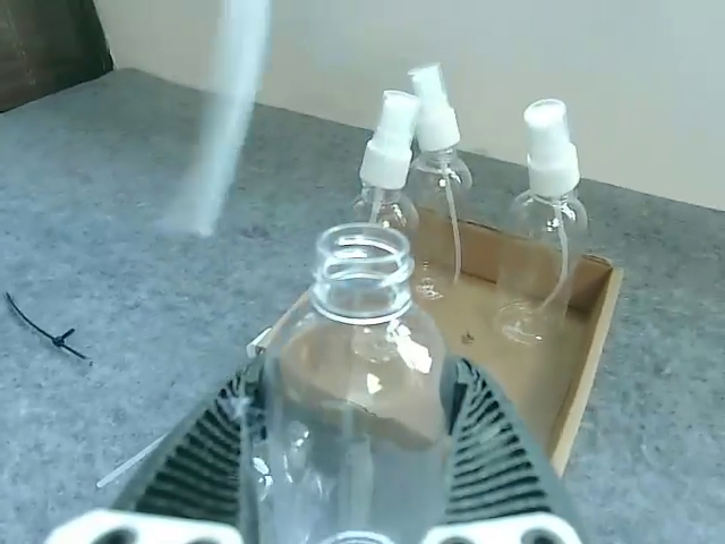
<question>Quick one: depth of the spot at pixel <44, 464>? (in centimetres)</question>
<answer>Approx. 25.8 cm</answer>
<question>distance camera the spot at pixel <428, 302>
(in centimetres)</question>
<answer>Approx. 33.8 cm</answer>
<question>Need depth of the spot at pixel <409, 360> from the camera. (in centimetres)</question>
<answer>Approx. 9.8 cm</answer>
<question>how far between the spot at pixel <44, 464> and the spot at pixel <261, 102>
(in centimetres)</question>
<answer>Approx. 45.1 cm</answer>
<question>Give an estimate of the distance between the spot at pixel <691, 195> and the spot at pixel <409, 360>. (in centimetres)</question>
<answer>Approx. 41.5 cm</answer>
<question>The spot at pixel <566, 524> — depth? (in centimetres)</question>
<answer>Approx. 7.1 cm</answer>
